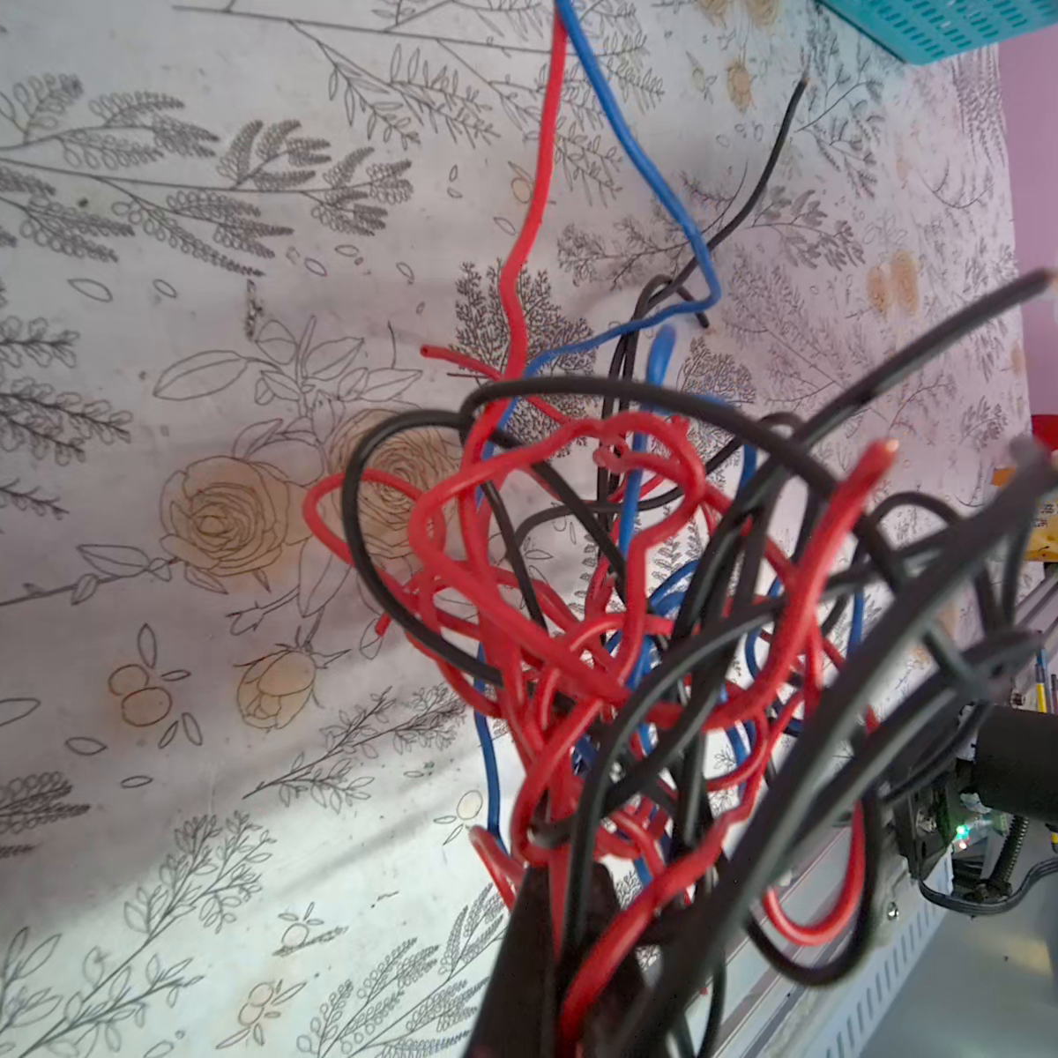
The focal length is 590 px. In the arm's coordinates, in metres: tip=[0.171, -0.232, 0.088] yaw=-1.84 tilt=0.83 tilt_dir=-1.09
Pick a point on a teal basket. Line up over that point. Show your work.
Teal basket: pixel (924, 31)
Where the gripper would land: (372, 778)
Error right in the image ~ 0.294 m
Error up in the image ~ 0.337 m
Image right, in the arm's axes = (cos(yaw), sin(yaw)) = (cos(-1.84), sin(-1.84)) = (-0.266, -0.964)
Image up, in the arm's axes = (-sin(yaw), cos(yaw)) = (0.964, -0.266)
Move = error right * image right + error up * image up = 0.294 * (-0.266, -0.964) + 0.337 * (0.964, -0.266) = (0.247, -0.373) m
New position = tip + move = (0.171, -0.232) + (0.247, -0.373) = (0.418, -0.605) m
Distance to move = sqrt(0.247**2 + (-0.373)**2) = 0.447 m
Lined up before moving (within 0.02 m)? 0.447 >= 0.02, so no
